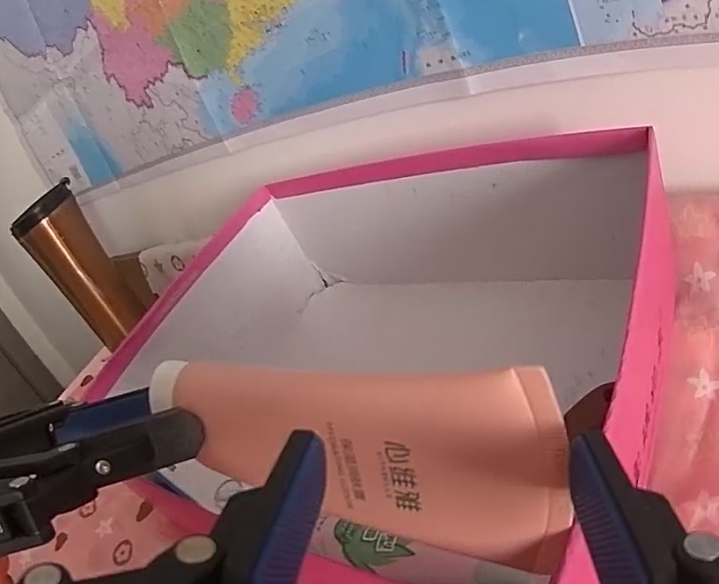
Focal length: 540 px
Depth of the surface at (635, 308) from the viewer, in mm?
164 millimeters
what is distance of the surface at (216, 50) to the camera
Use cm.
40.9 centimeters
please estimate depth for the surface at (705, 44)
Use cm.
22.6 centimeters
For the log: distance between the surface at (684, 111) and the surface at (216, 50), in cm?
35.2 centimeters
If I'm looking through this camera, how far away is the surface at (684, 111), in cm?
25.8 centimeters
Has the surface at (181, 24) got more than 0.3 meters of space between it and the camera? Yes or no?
yes
